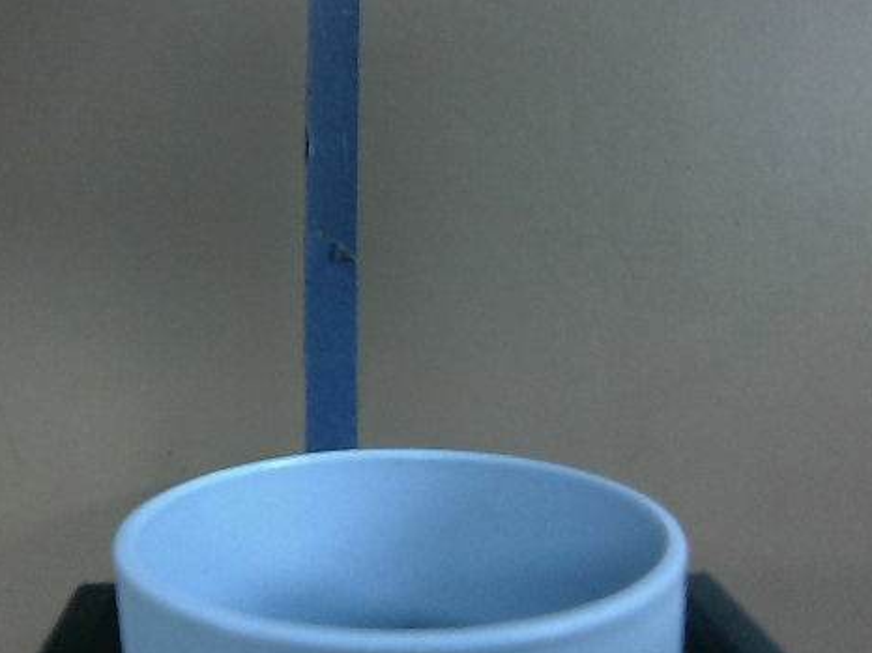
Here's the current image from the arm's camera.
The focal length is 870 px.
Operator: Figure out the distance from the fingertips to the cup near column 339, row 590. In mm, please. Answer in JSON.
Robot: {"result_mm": 10}
